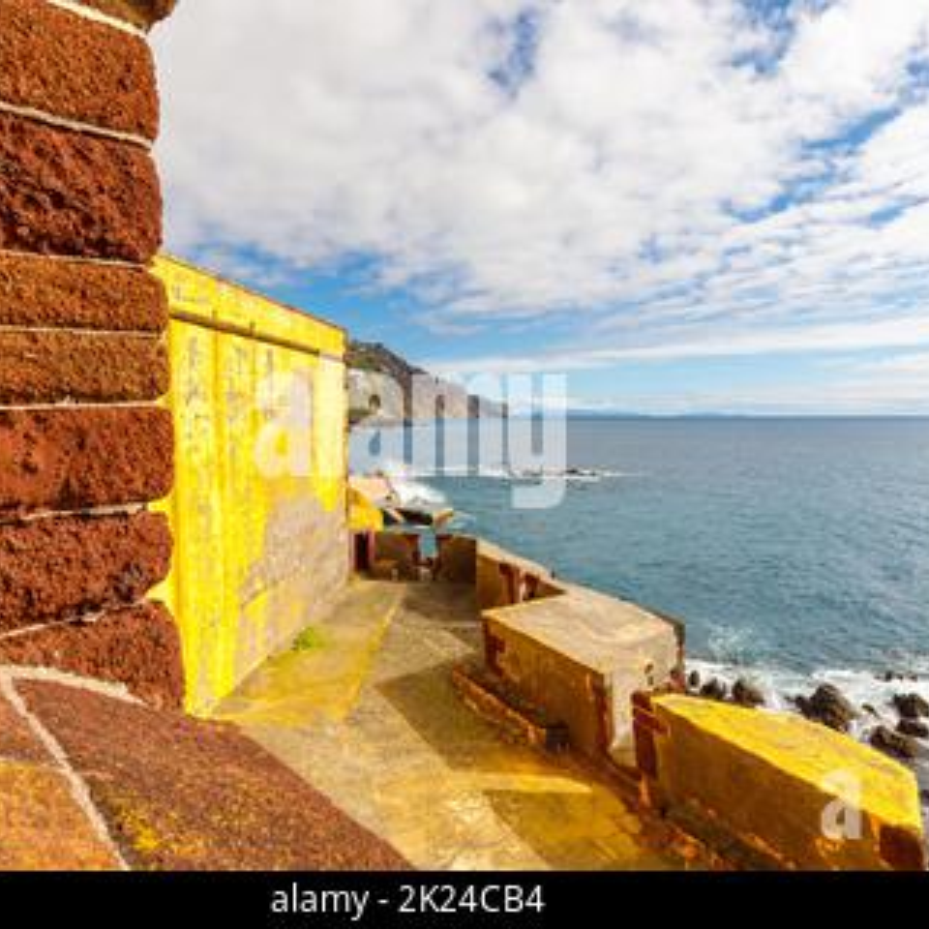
How far does the camera sit from the concrete ledge @ <776, 788> in m?

3.73m

